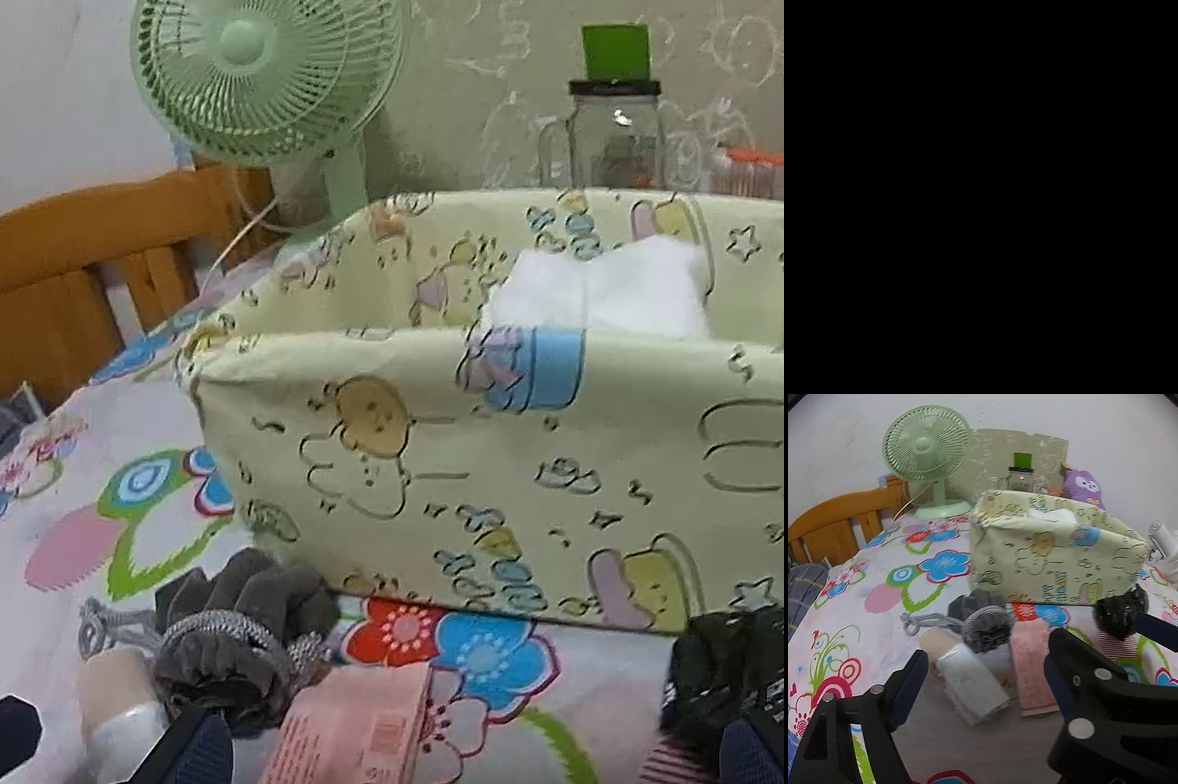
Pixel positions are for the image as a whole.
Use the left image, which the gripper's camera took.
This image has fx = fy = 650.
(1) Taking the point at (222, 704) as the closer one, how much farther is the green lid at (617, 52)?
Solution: by 272 mm
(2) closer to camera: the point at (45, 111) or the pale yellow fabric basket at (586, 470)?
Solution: The nearer one is the pale yellow fabric basket at (586, 470).
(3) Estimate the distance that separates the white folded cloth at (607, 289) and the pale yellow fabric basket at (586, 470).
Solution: Estimated: 108 mm.
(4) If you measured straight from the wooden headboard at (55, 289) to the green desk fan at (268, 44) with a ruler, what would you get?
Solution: The distance is about 596 mm.
